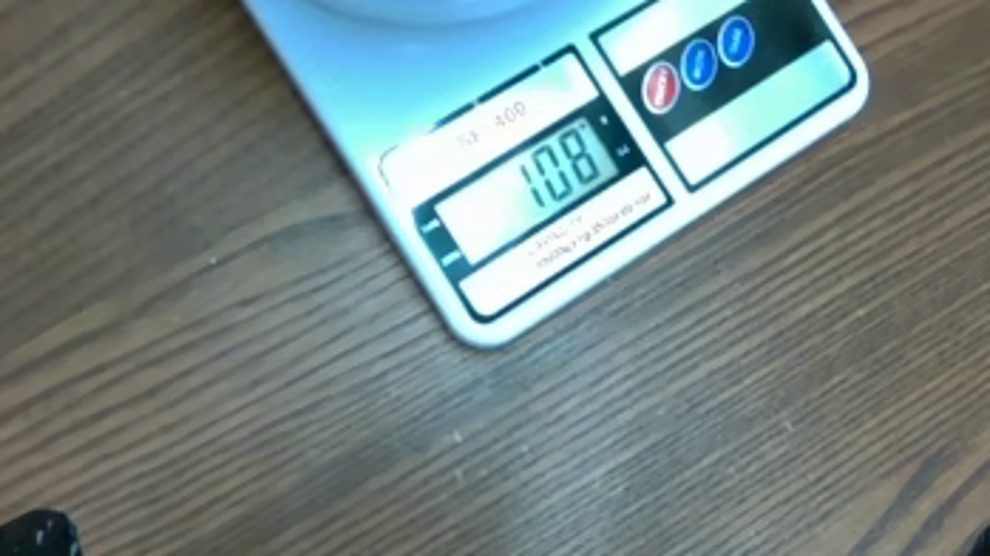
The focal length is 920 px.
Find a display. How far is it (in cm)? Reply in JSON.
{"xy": [557, 168], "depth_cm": 26.5}
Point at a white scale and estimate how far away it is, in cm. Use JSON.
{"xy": [557, 100], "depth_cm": 26.8}
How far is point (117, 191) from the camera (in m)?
0.269
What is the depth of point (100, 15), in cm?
28.1
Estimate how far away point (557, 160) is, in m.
0.266
